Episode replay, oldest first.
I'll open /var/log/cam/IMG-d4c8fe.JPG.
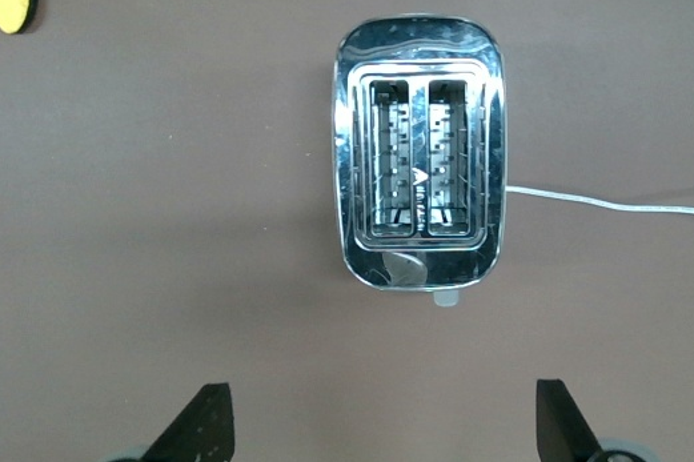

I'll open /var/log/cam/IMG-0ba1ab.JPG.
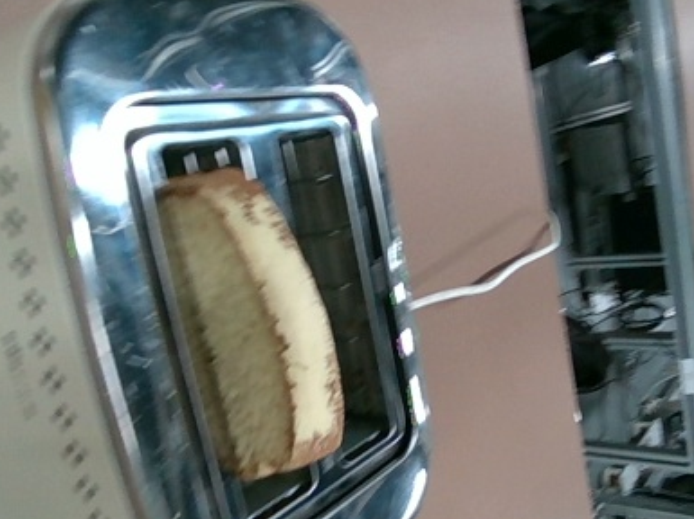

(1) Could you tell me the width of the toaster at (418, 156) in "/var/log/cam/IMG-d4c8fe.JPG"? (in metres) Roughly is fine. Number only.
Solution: 0.15
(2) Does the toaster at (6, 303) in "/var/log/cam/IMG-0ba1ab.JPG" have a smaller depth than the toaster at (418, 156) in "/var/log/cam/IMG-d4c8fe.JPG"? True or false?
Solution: true
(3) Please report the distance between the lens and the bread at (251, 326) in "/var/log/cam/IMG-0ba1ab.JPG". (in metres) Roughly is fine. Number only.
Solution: 0.21
